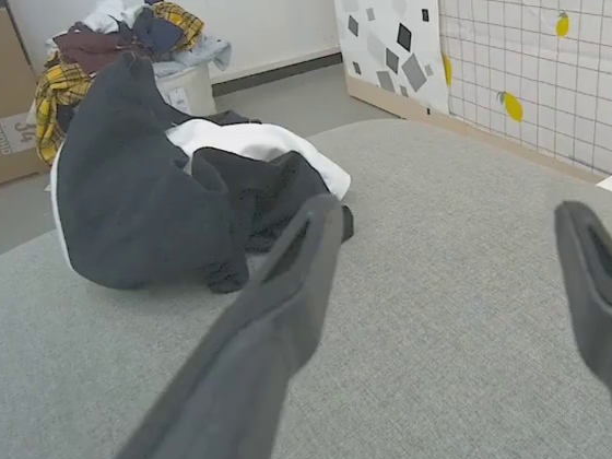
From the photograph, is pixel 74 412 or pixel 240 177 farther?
pixel 240 177

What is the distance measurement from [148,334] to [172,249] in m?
0.06

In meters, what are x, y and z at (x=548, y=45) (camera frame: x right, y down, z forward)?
(0.456, -0.350, 0.937)

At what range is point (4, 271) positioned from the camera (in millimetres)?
515

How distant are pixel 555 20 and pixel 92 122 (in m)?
0.83

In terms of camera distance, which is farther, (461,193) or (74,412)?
(461,193)

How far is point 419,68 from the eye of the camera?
134.1 centimetres

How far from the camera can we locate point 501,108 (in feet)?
3.68

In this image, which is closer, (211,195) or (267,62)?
(211,195)

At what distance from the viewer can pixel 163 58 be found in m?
1.44

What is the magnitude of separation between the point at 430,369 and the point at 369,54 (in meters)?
1.37

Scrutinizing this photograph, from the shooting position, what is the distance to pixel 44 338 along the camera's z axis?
41.0 centimetres

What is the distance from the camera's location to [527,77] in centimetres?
101.6

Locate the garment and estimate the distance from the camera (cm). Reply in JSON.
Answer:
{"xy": [166, 193], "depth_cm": 35.9}

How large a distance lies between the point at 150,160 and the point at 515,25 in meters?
0.87

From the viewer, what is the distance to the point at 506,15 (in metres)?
1.00

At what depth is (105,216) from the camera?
388 millimetres

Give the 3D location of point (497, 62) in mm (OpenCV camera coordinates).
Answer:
(405, -356, 1078)
